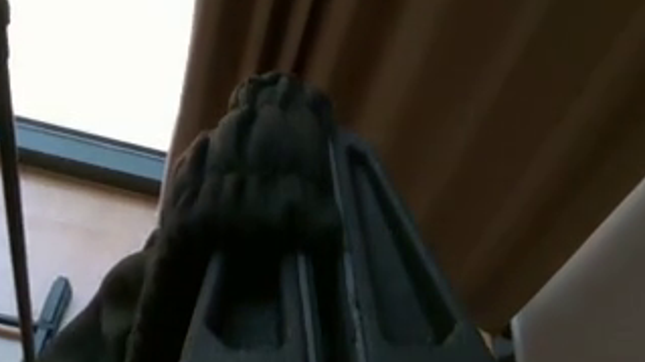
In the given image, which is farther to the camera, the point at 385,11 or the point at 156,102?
the point at 156,102

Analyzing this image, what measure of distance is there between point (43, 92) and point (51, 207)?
0.901 ft

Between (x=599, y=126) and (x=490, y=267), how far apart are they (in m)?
0.41

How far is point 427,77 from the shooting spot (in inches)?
41.23

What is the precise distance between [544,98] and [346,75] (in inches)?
12.74

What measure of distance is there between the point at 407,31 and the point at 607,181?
483mm

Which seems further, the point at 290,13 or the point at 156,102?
the point at 156,102

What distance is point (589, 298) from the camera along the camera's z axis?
1.29 metres

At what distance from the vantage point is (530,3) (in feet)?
3.16

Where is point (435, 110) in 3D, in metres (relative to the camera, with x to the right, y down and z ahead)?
(0.182, -0.117, 1.092)

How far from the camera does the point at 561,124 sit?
1114 mm

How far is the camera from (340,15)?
95.7cm

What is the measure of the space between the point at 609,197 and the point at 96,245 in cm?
103.7

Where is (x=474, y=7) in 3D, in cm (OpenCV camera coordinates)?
(21.8, -25.4, 96.8)

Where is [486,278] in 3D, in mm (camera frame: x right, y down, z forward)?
(342, 205, 1424)

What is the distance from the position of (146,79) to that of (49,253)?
0.44 metres

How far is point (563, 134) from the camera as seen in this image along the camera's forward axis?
3.691 ft

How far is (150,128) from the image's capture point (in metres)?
1.52

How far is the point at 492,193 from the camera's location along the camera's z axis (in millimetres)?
1237

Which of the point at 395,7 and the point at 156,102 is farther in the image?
the point at 156,102

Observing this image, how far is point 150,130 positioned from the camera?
5.005 ft
